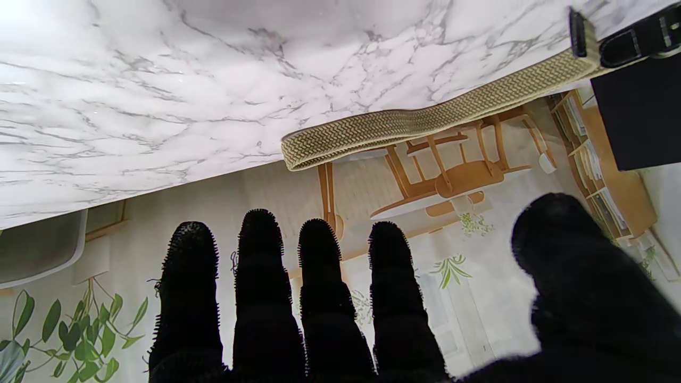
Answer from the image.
Prompt: Is the surface at (622, 60) nearer the camera than the surface at (627, 204), or is it the reverse?
Response: surface at (622, 60)

Prompt: How far back from the lens is the surface at (594, 142), in cm? Leave out the unit.
Response: 74.3

Prompt: In this picture, how far from the camera is the surface at (538, 52), in cm? Leave out the unit.
Response: 28.6

Prompt: camera to the surface at (71, 265) distance pls
Use cm. Leave out the unit.
Response: 46.4

Prompt: Please determine how far apart the surface at (622, 60) and the surface at (71, 265) are. Use cm. Leave out the unit.
Response: 77.8

Prompt: What's the distance from my viewpoint to the surface at (116, 180), in cm? Leave out the unit.
Response: 31.3

Prompt: How long would a straight line from the surface at (594, 142) to the surface at (363, 270) be, in cm? Leave out the unit.
Response: 72.2

Prompt: What's the camera depth reading for the surface at (363, 270), in cm? Leave out the unit.
Response: 49.6

